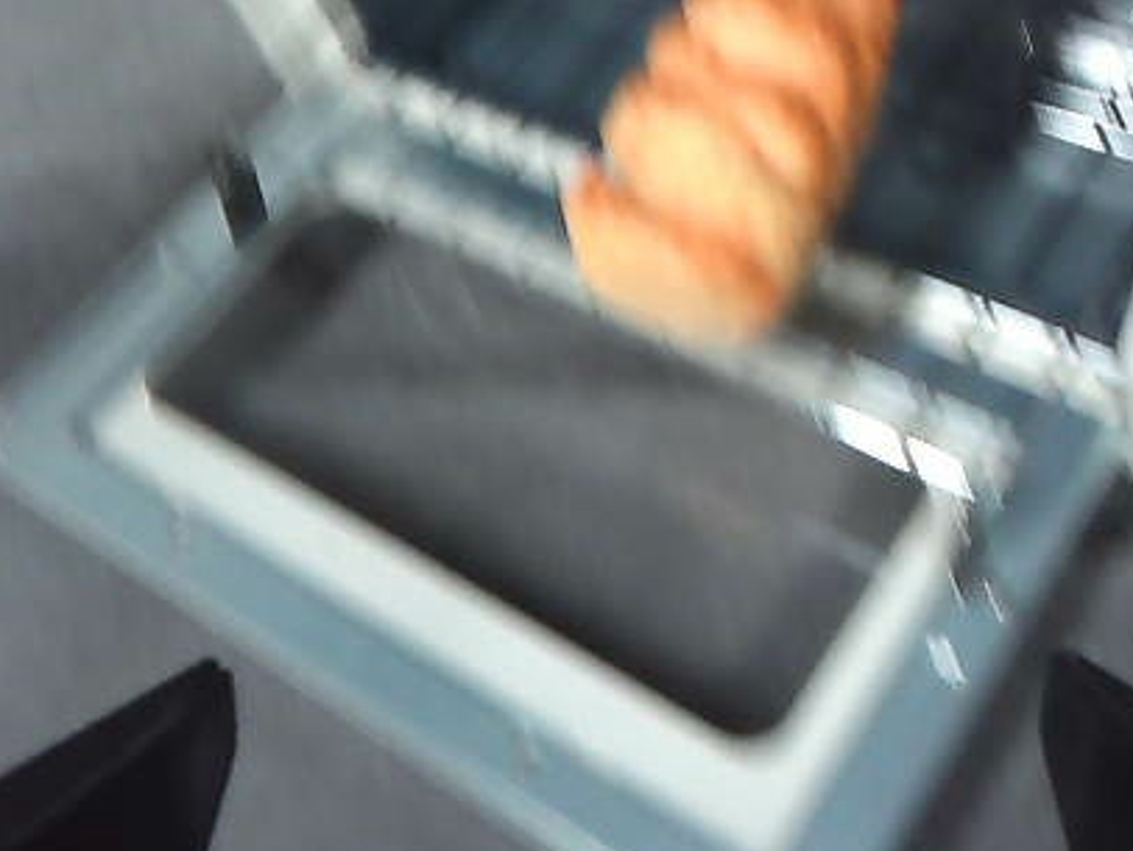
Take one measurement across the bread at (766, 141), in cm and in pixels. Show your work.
Real size ≈ 5.9 cm
Endpoints: (628, 75), (852, 183)
Size in the image = sqrt((852 - 628)^2 + (183 - 75)^2) = 249 px
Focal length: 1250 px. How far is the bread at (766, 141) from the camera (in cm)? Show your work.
Depth = focal length * real size / size in the image = 1250 * 5.9 / 249 = 29.6 cm
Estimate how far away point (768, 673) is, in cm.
34.8
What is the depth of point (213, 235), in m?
0.408
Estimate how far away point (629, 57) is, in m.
0.440
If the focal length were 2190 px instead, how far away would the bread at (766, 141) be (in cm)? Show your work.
Depth = focal length * real size / size in the image = 2190 * 5.9 / 249 = 51.9 cm
